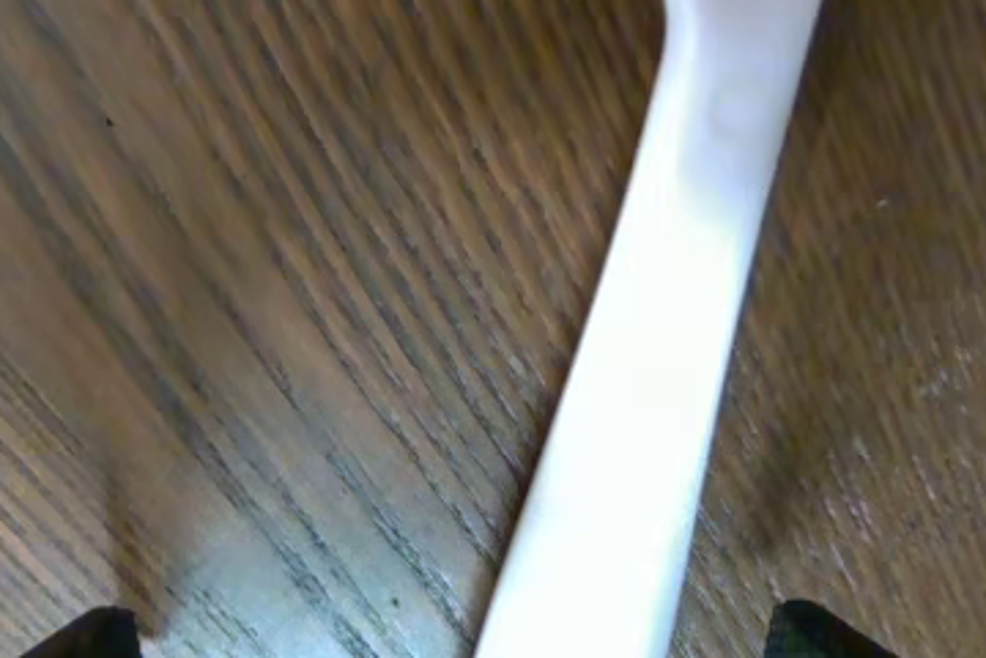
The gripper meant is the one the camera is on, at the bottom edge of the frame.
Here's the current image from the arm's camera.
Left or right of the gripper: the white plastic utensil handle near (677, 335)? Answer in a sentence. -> Compared with the jaws, the white plastic utensil handle near (677, 335) is off to the right.
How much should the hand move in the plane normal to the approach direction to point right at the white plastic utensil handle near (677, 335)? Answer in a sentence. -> Move the gripper 0.023 m to the right and 0.032 m up.
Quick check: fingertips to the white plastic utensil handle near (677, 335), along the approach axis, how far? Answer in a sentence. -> The along-axis distance from the fingertips to the white plastic utensil handle near (677, 335) works out to 0.012 m.
